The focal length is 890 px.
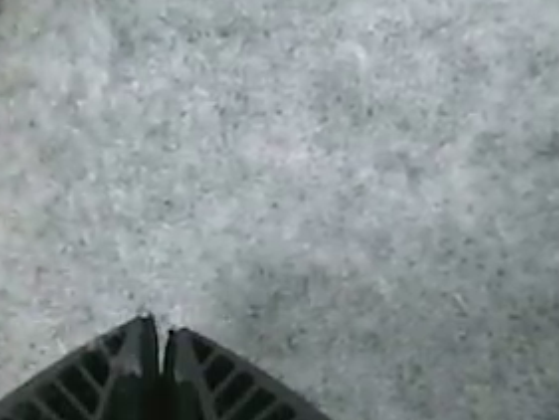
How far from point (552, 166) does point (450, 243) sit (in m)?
0.021

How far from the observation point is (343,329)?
146 mm

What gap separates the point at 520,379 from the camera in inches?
5.55

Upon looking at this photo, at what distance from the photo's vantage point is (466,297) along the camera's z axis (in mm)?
145

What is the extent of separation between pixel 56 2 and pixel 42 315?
59 mm

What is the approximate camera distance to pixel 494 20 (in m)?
0.156

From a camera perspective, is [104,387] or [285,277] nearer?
[104,387]

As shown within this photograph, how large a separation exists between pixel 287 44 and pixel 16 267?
0.062 m

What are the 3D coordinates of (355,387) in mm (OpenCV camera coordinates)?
(12, 28, 144)

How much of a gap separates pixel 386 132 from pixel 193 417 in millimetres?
62

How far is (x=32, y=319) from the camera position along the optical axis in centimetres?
15.2

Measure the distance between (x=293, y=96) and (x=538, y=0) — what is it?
0.145 ft

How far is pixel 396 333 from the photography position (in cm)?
14.5

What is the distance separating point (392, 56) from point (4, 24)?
0.239ft

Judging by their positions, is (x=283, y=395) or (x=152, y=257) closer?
(x=283, y=395)

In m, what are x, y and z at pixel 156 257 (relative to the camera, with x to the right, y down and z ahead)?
(-0.021, 0.008, 0.153)

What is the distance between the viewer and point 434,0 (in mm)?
158

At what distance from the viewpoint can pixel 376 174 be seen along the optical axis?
0.497 ft

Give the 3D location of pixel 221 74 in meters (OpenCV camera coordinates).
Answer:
(-0.010, -0.024, 0.159)

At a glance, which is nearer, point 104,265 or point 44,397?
point 44,397

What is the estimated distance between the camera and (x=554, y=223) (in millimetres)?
146
